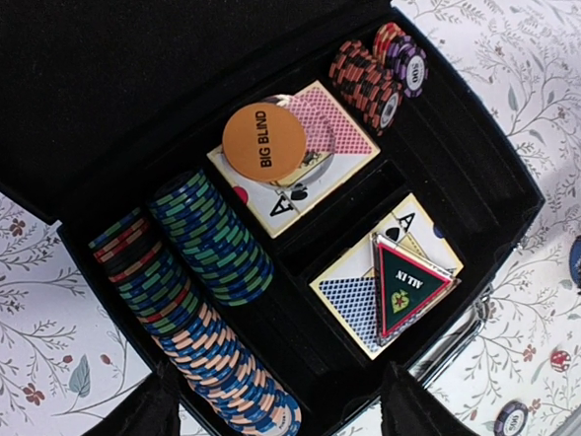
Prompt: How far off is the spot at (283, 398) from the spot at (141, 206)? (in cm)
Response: Around 13.9 cm.

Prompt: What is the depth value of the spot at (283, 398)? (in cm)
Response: Around 17.7 cm.

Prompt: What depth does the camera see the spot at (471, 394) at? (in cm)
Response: Around 22.6 cm.

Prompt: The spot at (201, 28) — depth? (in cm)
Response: Around 15.8 cm.

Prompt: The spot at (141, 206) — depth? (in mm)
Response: Around 183 mm.

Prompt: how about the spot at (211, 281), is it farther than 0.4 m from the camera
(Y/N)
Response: N.

